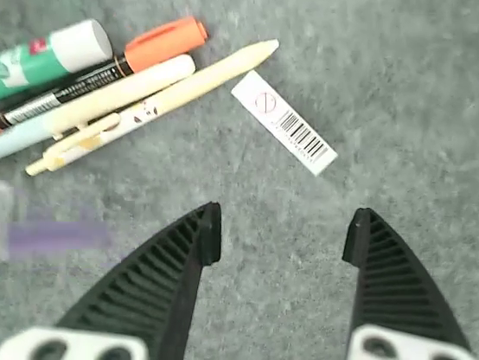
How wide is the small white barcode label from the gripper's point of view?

16 mm

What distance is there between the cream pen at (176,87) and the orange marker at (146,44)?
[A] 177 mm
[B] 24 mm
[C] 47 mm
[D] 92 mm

[B]

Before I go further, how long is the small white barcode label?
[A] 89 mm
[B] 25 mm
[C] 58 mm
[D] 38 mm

[C]

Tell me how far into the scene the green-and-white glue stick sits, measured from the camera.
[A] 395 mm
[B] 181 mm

[B]

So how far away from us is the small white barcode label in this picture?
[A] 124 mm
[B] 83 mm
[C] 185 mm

[C]

